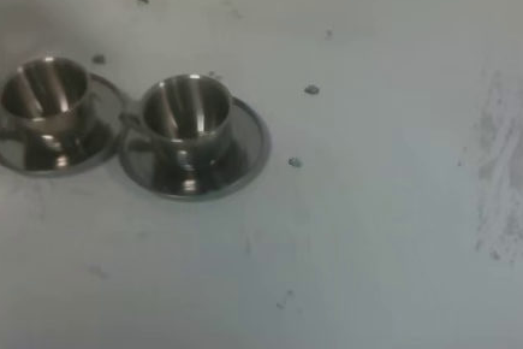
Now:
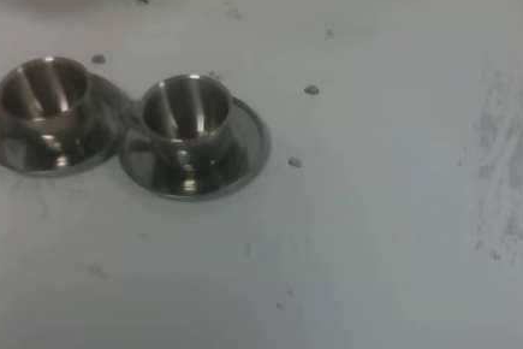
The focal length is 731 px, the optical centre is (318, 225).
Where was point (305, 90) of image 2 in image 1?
[305, 90]
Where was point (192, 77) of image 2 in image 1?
[193, 77]
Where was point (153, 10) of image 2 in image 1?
[153, 10]
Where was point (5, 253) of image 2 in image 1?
[5, 253]
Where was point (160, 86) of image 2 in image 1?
[160, 86]
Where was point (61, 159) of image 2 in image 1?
[61, 159]
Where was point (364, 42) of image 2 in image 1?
[364, 42]
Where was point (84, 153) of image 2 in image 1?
[84, 153]
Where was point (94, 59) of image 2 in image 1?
[94, 59]
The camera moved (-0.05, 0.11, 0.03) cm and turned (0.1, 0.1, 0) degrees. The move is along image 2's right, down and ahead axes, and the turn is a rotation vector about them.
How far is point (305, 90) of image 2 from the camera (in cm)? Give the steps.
In image 1: (305, 90)
Lens distortion: small
Corrected for the turn = (305, 90) rotated by (-0.1, -0.1, 0) degrees = (304, 91)
Parallax in x = 304 - 305 = -1 px, too small to triangulate
Estimated depth ~ 51.9 cm
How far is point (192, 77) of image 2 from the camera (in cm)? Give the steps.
In image 1: (193, 77)
Lens distortion: small
Corrected for the turn = (193, 77) rotated by (-0.1, -0.1, 0) degrees = (192, 78)
Parallax in y = 78 - 77 = 1 px, too small to triangulate
Estimated depth ~ 46.1 cm
